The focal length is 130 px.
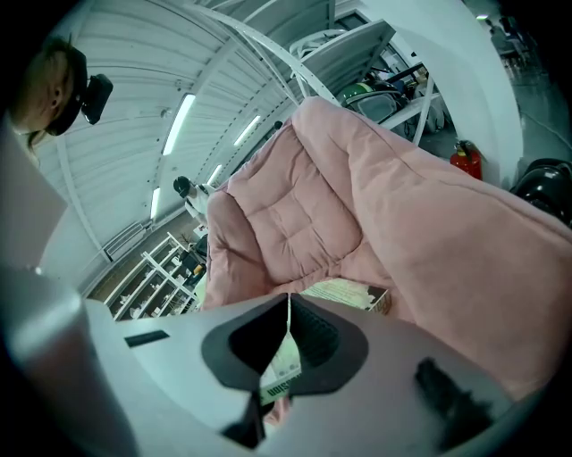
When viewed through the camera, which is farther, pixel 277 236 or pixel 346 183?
pixel 277 236

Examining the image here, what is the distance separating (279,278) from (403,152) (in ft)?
1.519

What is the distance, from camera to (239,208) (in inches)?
22.08

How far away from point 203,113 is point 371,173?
374.5 cm

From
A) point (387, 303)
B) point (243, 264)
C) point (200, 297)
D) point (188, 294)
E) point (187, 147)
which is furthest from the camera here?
point (188, 294)

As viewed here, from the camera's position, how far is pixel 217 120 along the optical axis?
2774 mm

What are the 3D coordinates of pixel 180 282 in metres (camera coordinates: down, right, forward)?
(1.739, -3.398, 3.400)

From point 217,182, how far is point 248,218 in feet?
17.392

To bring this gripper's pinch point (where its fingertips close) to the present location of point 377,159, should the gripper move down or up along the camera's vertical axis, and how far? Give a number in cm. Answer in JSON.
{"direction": "up", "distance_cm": 17.0}

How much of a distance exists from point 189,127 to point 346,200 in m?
3.724

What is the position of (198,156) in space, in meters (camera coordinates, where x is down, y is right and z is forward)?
(-2.207, -2.796, 3.488)

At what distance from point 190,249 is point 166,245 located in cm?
89.7

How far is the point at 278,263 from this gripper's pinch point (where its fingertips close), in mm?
358

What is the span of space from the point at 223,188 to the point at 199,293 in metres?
1.958

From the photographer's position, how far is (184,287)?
331.8cm

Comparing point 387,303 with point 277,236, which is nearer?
point 387,303

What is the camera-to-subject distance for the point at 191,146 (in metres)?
2.853

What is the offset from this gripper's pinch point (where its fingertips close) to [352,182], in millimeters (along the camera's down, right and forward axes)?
(-150, 146, 163)

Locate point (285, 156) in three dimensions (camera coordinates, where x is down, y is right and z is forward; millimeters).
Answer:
(-249, -10, 444)

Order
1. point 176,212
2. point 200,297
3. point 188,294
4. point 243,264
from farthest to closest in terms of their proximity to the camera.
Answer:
1. point 176,212
2. point 188,294
3. point 200,297
4. point 243,264

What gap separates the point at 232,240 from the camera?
1.596 ft

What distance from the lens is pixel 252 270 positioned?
17.45 inches

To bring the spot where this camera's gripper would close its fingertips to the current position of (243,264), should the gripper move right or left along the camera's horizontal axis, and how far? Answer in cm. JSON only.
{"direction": "left", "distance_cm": 14.7}

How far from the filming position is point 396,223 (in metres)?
0.156

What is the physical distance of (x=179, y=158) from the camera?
2.791 meters

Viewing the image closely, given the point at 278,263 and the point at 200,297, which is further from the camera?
the point at 200,297

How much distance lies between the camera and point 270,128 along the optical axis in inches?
173.63
